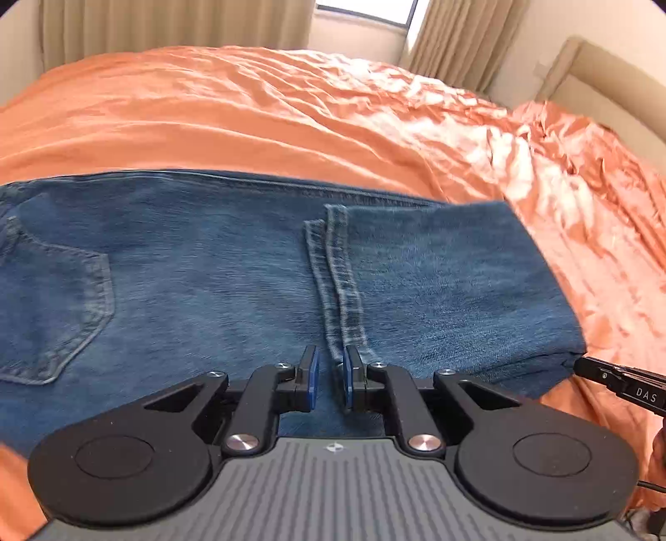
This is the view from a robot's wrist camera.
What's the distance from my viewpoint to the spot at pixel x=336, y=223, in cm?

25.7cm or so.

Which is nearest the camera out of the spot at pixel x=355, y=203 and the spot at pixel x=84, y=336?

The spot at pixel x=84, y=336, by the look of it.

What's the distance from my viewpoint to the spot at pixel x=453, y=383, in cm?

Somewhere near 8.5cm.

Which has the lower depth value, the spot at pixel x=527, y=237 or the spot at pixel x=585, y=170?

The spot at pixel x=527, y=237 is nearer the lens.

